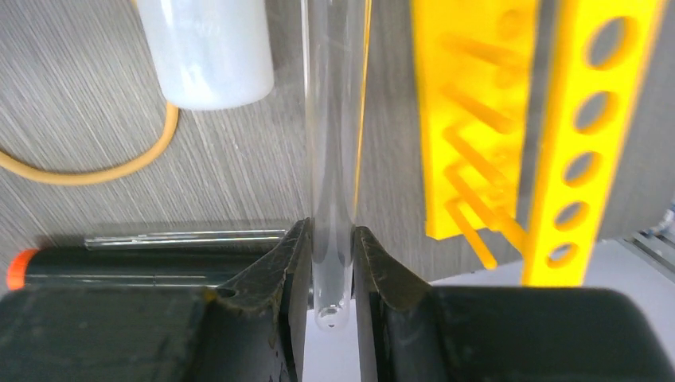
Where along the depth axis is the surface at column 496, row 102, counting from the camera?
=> About 23.8 cm.
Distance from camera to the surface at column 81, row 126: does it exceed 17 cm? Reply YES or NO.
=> YES
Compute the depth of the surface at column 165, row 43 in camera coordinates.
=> Somewhere near 16.0 cm.
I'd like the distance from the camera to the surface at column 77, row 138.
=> About 21.9 cm from the camera.
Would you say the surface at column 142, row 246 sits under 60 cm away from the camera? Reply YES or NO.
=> YES
